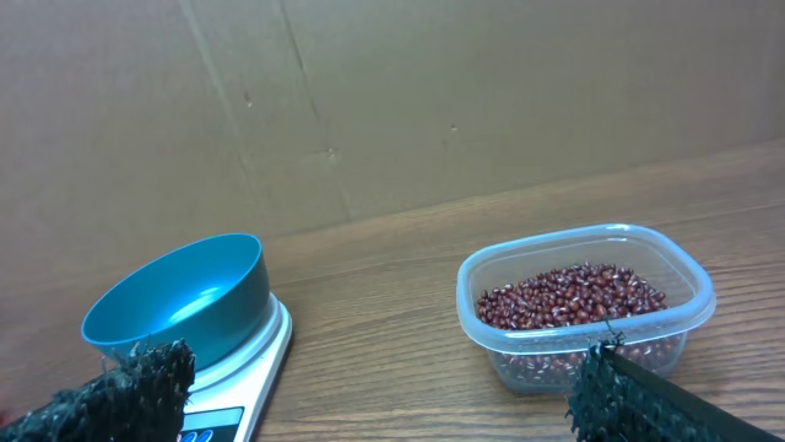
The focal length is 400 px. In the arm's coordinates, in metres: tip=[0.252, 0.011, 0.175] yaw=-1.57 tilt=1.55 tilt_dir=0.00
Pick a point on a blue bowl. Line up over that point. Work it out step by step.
Blue bowl: at (194, 296)
Spot straight below the gripper: below the image
Gap right in the image ≈ -0.264 m
Gap up in the image ≈ 0.293 m
Image right, in the arm's axes = (cos(yaw), sin(yaw)) = (cos(-1.57), sin(-1.57)) = (0.001, -1.000)
Image up, in the arm's axes = (-sin(yaw), cos(yaw)) = (1.000, 0.001)
Move = gap right * image right + gap up * image up = -0.264 * (0.001, -1.000) + 0.293 * (1.000, 0.001) = (0.293, 0.264) m
Target = tip + move = (0.252, 0.011) + (0.293, 0.264) = (0.545, 0.275) m
Distance to move = sqrt(0.293^2 + 0.264^2) = 0.394 m
Lined up to begin with (within 0.02 m)? 0.394 >= 0.02, so no
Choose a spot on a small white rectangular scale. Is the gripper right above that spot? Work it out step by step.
Small white rectangular scale: at (233, 386)
Spot straight below the gripper: below the image
Gap right in the image ≈ -0.186 m
Gap up in the image ≈ 0.179 m
Image right, in the arm's axes = (cos(yaw), sin(yaw)) = (cos(-1.57), sin(-1.57)) = (0.001, -1.000)
Image up, in the arm's axes = (-sin(yaw), cos(yaw)) = (1.000, 0.001)
Move = gap right * image right + gap up * image up = -0.186 * (0.001, -1.000) + 0.179 * (1.000, 0.001) = (0.179, 0.186) m
Target = tip + move = (0.252, 0.011) + (0.179, 0.186) = (0.431, 0.197) m
Distance to move = sqrt(0.179^2 + 0.186^2) = 0.258 m
Lined up (within 0.02 m)? 0.258 >= 0.02, so no
